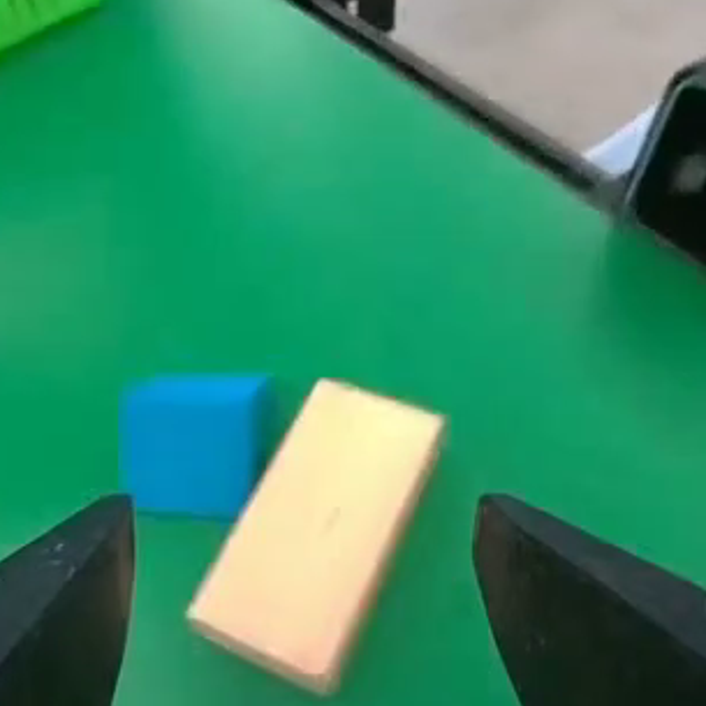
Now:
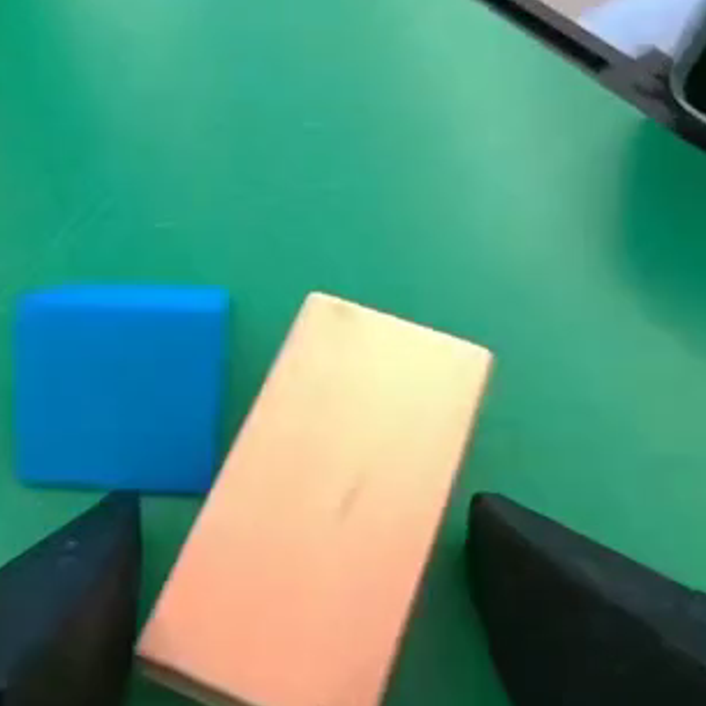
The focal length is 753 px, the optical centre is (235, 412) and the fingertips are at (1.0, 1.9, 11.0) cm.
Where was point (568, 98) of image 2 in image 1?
[560, 214]
